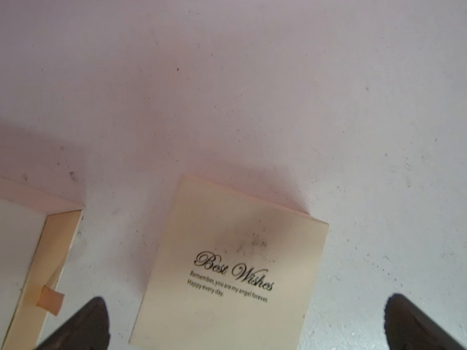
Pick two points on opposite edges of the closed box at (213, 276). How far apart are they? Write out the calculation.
Physical size ~ 7.8 cm
Edge pixels: (155, 259), (308, 306)
Size in the image = sqrt((308 - 155)**2 + (306 - 259)**2) = 160 px
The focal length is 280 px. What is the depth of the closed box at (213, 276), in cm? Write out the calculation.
Distance = focal length * physical size / size in the image = 280 * 7.8 / 160 = 13.7 cm
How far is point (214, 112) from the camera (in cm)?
17.6
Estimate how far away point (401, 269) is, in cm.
17.1
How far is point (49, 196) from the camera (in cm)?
16.5
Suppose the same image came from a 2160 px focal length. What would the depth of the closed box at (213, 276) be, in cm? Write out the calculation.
Distance = focal length * physical size / size in the image = 2160 * 7.8 / 160 = 105.3 cm
